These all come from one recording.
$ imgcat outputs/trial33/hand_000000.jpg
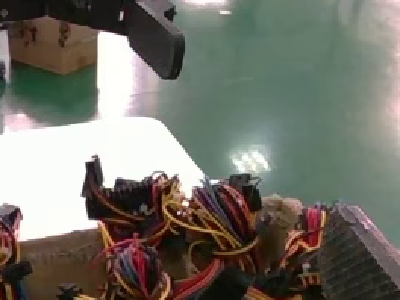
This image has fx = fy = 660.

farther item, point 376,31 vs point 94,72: point 376,31
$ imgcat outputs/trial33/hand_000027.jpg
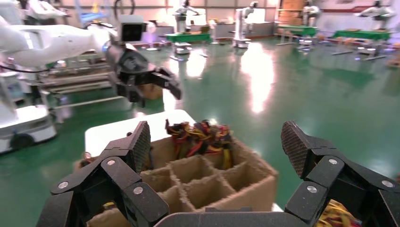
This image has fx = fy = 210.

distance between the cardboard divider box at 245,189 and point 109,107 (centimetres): 314
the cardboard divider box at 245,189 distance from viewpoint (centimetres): 41
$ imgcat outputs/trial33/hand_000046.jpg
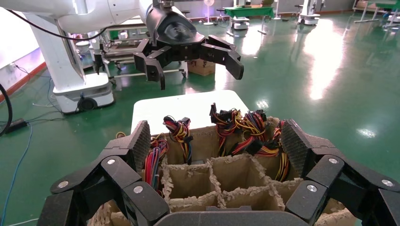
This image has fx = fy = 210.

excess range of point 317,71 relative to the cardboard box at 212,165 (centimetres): 295
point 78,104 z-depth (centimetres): 236
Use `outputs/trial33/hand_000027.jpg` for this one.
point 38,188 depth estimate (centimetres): 175
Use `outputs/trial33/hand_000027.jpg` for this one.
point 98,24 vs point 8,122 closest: point 98,24
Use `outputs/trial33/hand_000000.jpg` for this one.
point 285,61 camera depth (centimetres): 360
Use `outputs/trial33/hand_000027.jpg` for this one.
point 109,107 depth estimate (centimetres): 315
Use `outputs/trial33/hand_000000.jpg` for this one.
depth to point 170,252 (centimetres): 50
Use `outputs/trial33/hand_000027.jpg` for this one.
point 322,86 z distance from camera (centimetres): 395
